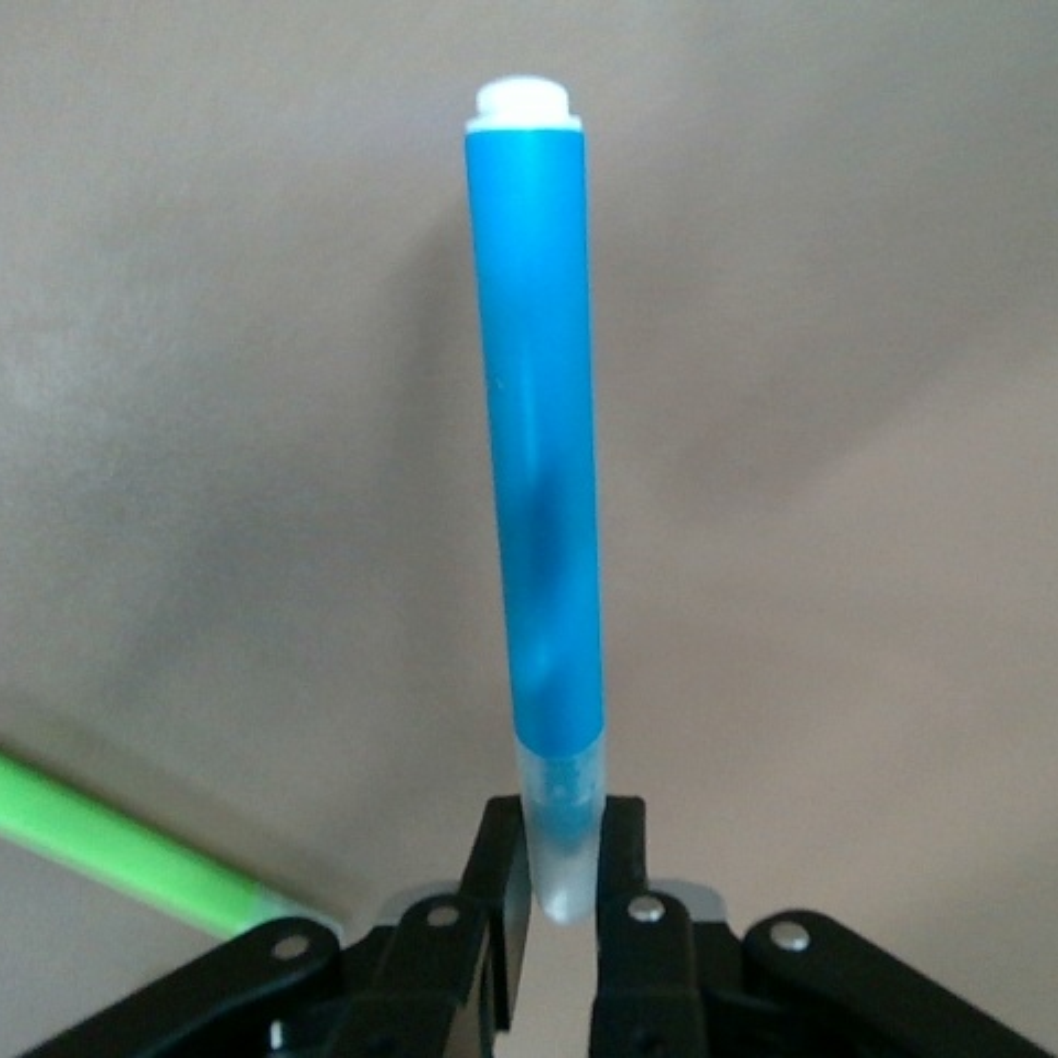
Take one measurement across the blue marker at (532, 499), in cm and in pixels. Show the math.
Physical span ≈ 1.5 cm
Endpoints: (495, 501), (598, 498)
Apparent span = √((598 - 495)² + (501 - 498)²) = 103 px
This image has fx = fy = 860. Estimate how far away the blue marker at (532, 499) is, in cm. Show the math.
Distance from the camera = focal length × physical span / apparent span = 860 × 1.5 / 103 = 12.5 cm
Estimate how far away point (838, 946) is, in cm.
10.7
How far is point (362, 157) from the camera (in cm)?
17.9
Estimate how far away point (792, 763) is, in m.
0.285
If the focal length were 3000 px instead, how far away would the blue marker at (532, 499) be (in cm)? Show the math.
Distance from the camera = focal length × physical span / apparent span = 3000 × 1.5 / 103 = 43.7 cm
